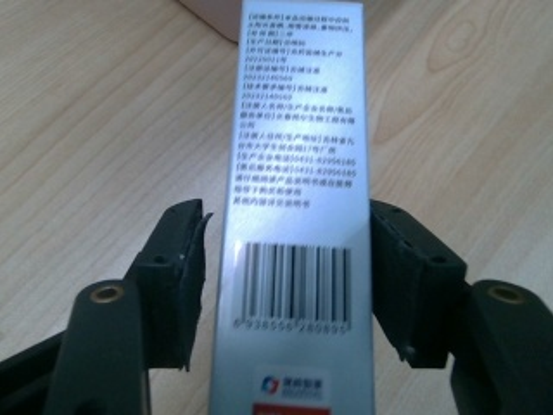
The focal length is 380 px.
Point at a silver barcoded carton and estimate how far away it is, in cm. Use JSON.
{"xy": [294, 173], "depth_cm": 10.4}
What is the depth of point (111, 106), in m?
0.194
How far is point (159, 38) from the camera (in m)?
0.207
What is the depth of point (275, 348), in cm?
7.4
